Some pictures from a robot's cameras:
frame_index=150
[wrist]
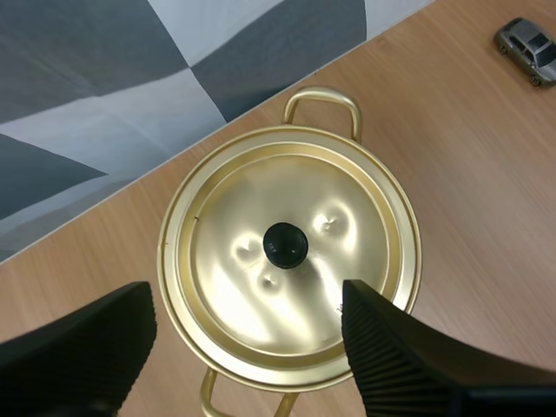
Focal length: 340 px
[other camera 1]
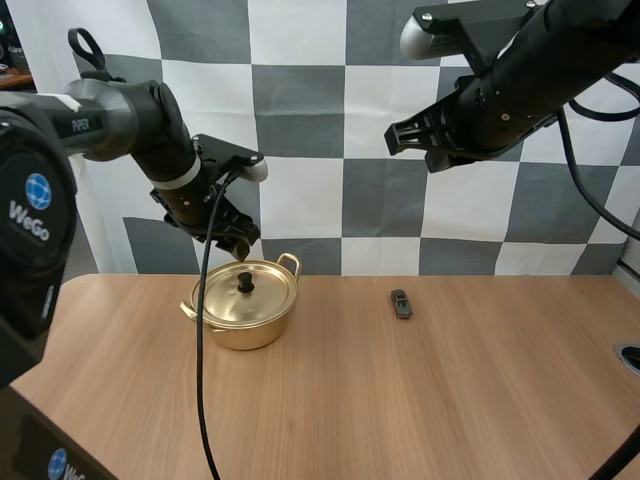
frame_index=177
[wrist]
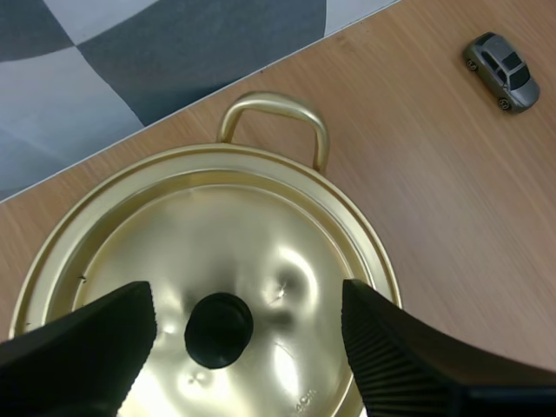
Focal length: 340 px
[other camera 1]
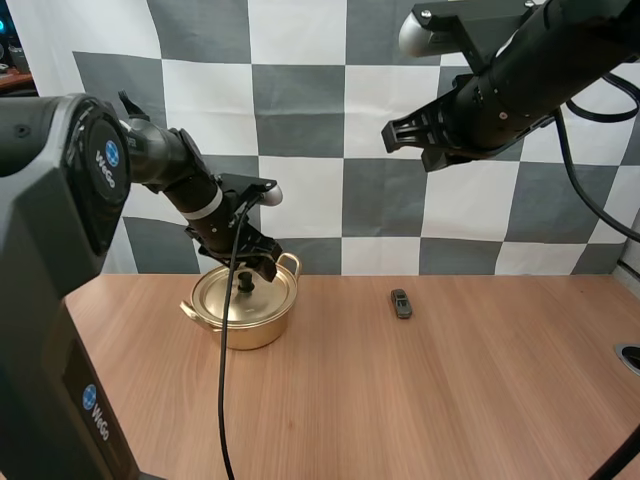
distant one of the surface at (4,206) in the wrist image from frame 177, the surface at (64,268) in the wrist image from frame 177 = The surface at (4,206) in the wrist image from frame 177
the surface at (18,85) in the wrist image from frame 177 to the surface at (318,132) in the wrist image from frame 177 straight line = 6.3 in
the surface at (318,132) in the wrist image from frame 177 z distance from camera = 6.1 in
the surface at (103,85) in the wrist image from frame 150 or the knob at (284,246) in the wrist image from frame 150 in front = The knob at (284,246) in the wrist image from frame 150
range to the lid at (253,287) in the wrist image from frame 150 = 8.7 in
